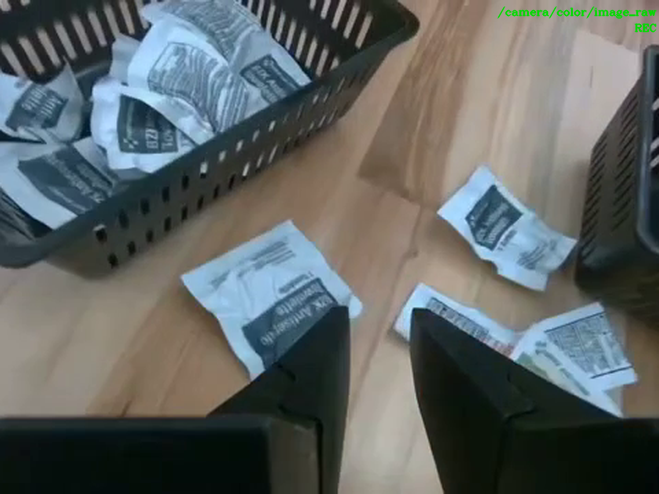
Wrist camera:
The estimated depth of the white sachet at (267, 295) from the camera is 15.6 cm.
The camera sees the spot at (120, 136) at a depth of 15.6 cm.
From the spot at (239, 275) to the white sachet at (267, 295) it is 1.2 cm.
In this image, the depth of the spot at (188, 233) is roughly 16.9 cm.
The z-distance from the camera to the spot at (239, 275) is 15.7 cm.
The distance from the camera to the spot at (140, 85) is 15.9 cm.
